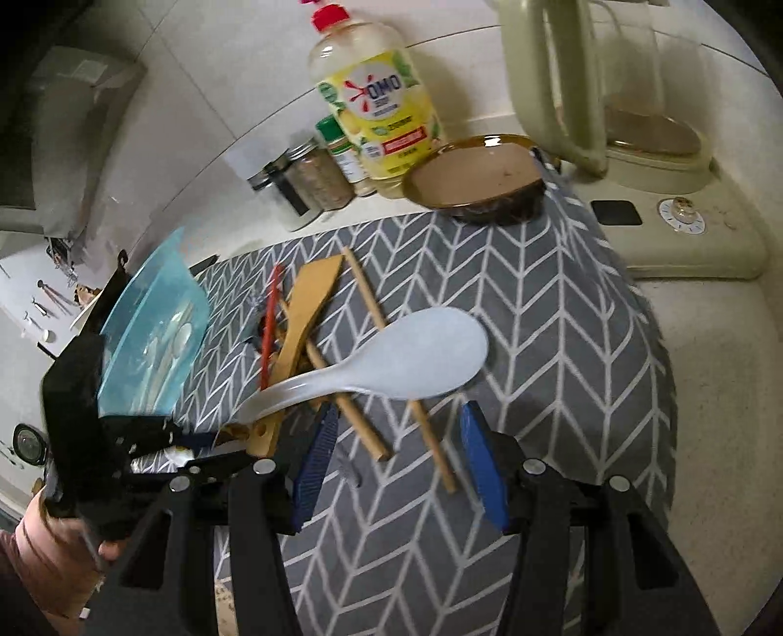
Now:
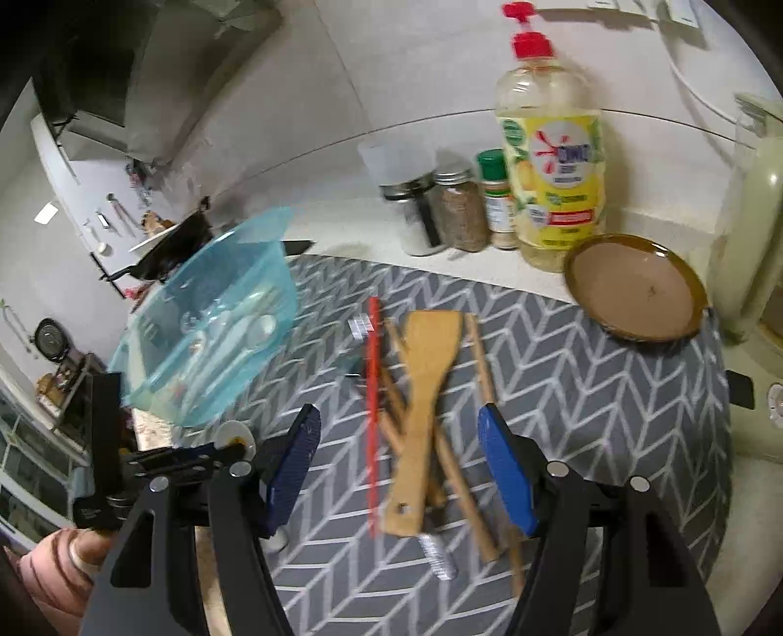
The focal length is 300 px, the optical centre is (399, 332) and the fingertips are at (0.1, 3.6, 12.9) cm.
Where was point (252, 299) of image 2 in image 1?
[175, 320]
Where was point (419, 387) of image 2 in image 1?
[294, 325]
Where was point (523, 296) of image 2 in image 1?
[381, 222]
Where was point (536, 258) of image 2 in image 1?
[390, 189]
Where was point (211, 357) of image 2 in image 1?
[152, 381]
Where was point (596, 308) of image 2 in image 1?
[443, 202]
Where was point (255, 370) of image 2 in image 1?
[186, 373]
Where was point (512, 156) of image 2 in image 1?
[336, 112]
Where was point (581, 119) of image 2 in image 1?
[380, 56]
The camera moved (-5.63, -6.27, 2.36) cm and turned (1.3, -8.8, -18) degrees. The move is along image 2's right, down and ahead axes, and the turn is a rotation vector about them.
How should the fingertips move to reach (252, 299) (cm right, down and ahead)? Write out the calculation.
In image 1: (175, 320)
Lens distortion: too large to triangulate
Depth ~ 28.0 cm
Right of the camera ~ -15.1 cm
Down from the camera ~ -3.5 cm
From the fingertips = (right, down, depth) - fingertips = (-15.1, -3.5, 28.0) - (0.1, 3.6, 12.9) = (-15.2, -7.1, 15.1) cm
If I closed now, would that point be between the fingertips? no
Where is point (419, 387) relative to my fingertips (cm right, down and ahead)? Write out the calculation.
In image 1: (294, 325)
Lens distortion: small
Corrected for the turn = (294, 325) rotated by (-1.3, 8.8, 18) degrees = (349, 308)
Shift in y = 308 - 387 = -79 px
Pixels from centre = 308 - 332 = -24 px
Depth = (focal length * move down - pixels from centre * move ahead) / shift = (300 * (-6.27) - (-24) * 2.36) / (-79) = (-1881 - (-56.64)) / (-79) = -1824.36 / (-79) = 23.1 cm
Right of the camera = (x - centre x) * depth / focal length = (419 - 399) * 23.1 / 300 = 1.5 cm
Down from the camera = (y - centre y) * depth / focal length = (387 - 332) * 23.1 / 300 = 4.2 cm
From the fingertips = (right, down, depth) - fingertips = (1.5, 4.2, 23.1) - (0.1, 3.6, 12.9) = (1.4, 0.6, 10.2) cm
If I closed now, would that point be between the fingertips? no
